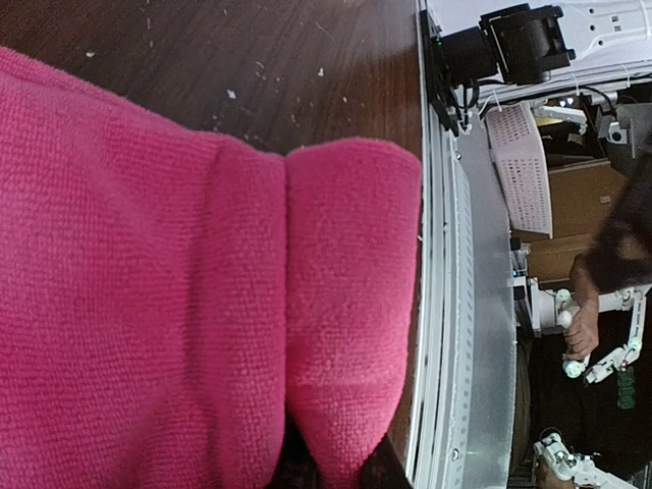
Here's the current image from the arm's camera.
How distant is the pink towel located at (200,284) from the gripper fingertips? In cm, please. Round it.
roughly 6 centimeters
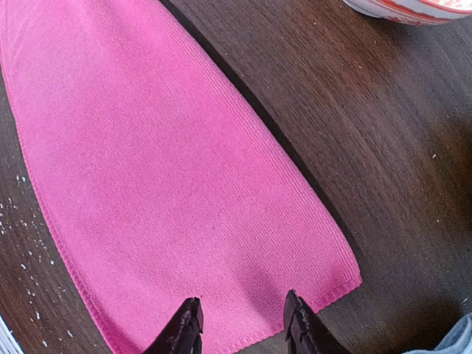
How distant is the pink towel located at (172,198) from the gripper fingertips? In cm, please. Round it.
roughly 7 centimeters
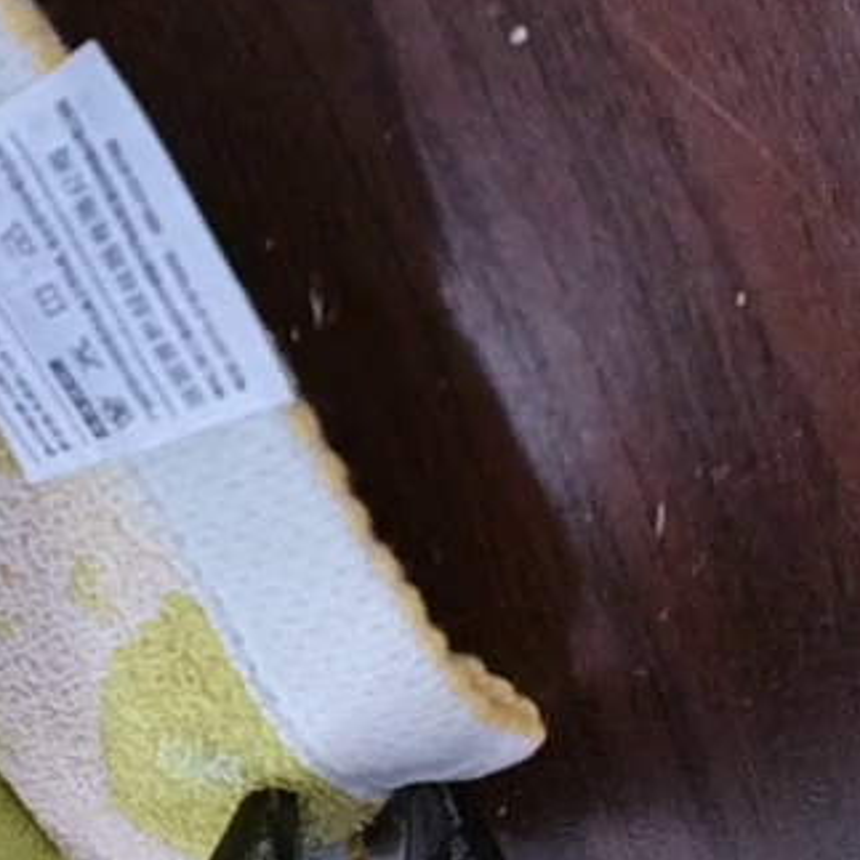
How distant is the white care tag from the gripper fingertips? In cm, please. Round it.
roughly 6 centimeters
